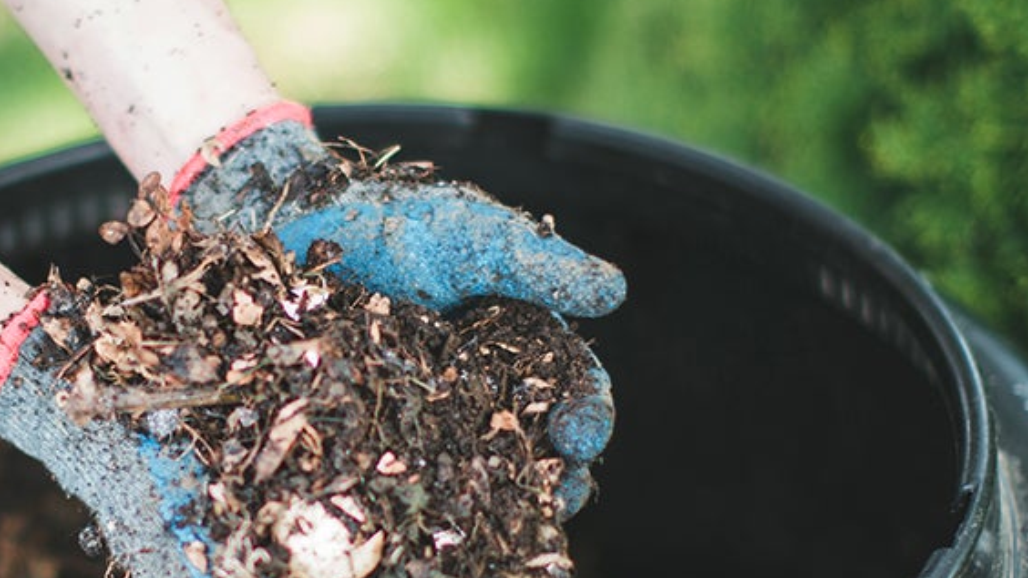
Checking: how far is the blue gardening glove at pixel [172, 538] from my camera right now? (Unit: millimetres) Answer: 890 millimeters
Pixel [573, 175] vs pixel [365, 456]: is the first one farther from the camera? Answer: Yes
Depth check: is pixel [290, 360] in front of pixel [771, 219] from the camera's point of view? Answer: Yes
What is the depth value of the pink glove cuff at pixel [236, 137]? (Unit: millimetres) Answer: 1001 millimeters
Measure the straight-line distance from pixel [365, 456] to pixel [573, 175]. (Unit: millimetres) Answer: 301 millimeters
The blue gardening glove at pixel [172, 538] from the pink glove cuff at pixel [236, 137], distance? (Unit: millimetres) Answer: 200 millimeters
